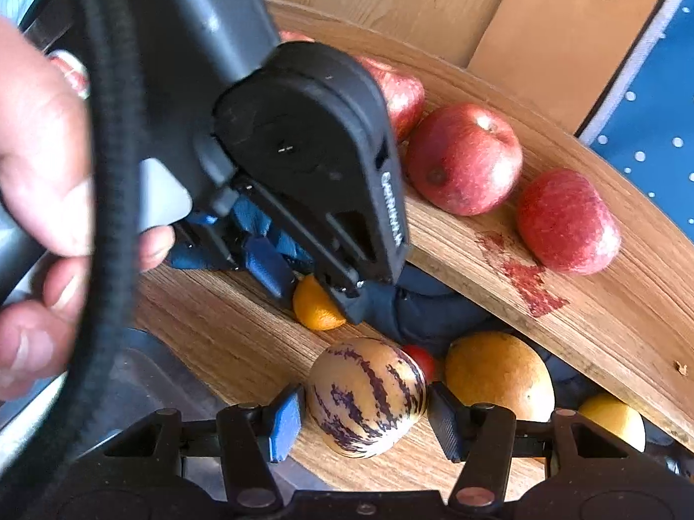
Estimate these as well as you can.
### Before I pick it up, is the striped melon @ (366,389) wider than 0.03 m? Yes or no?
yes

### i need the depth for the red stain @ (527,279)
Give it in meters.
It's about 0.200 m away.

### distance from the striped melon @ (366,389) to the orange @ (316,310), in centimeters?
Estimated: 7.9 cm.

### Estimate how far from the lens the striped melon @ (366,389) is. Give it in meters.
Close to 0.125 m.

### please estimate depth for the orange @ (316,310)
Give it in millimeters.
Looks like 195 mm.

